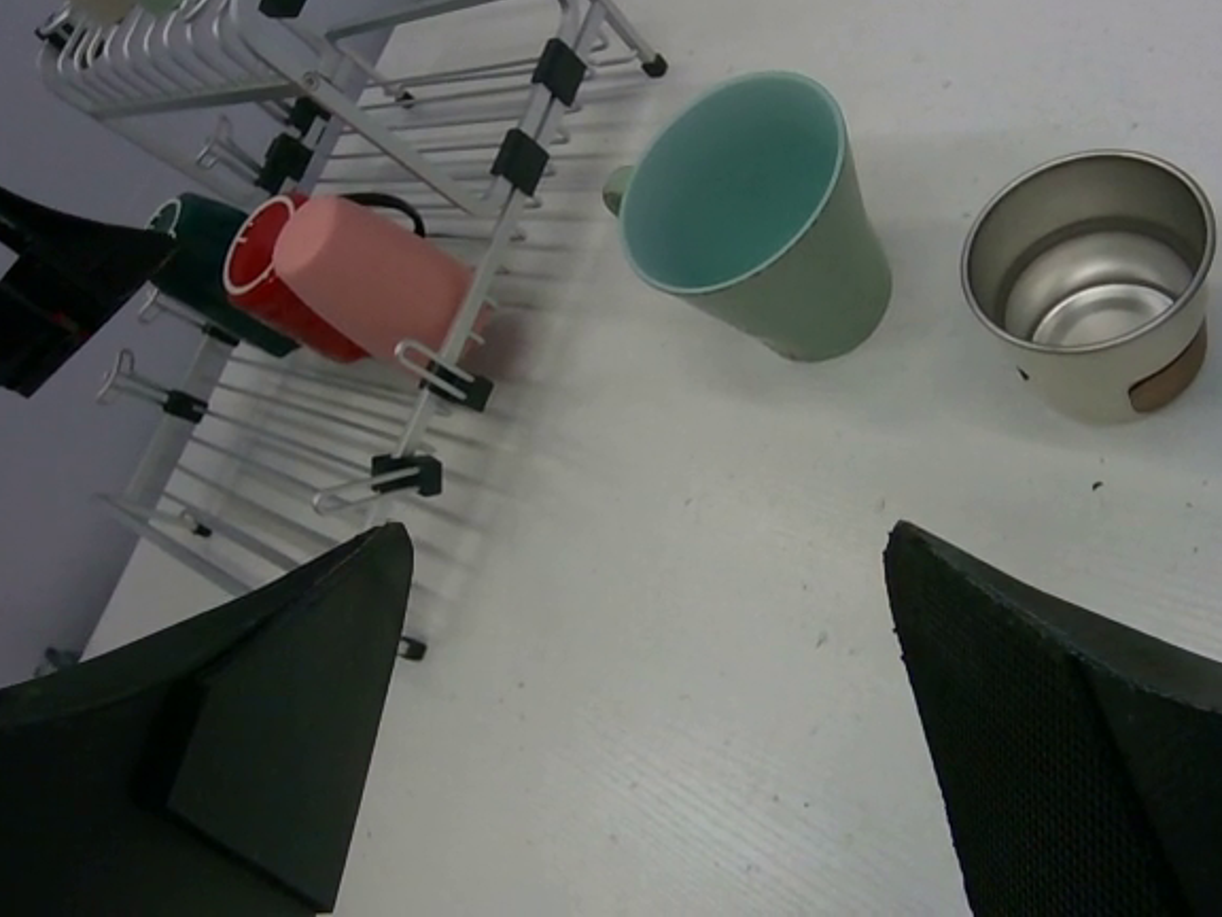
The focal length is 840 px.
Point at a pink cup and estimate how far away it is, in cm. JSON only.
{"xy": [387, 289], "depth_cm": 45.6}
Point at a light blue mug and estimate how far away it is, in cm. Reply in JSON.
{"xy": [741, 211], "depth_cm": 41.2}
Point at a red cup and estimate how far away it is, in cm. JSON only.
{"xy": [259, 291], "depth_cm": 49.5}
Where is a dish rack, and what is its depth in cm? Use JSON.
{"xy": [472, 136], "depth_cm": 67.5}
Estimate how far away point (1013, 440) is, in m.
0.35
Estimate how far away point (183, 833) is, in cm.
7.7
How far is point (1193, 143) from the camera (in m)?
0.35
